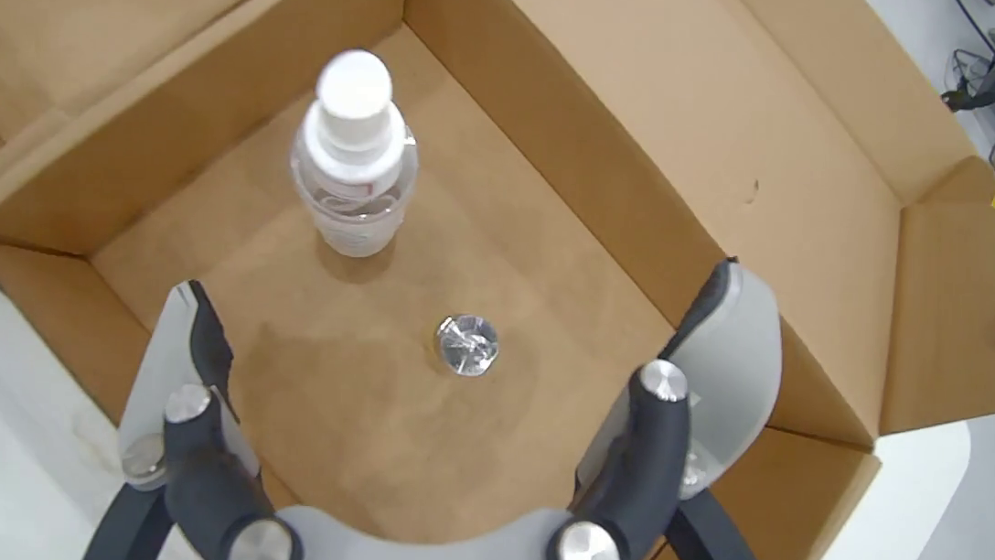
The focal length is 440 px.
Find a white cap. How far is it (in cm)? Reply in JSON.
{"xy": [355, 89], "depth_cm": 8.9}
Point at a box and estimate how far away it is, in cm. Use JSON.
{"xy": [631, 91], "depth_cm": 19.1}
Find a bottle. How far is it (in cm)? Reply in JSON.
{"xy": [355, 152], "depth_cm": 10.5}
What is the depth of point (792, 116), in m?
0.253
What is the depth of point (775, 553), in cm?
18.3
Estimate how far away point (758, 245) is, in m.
0.192
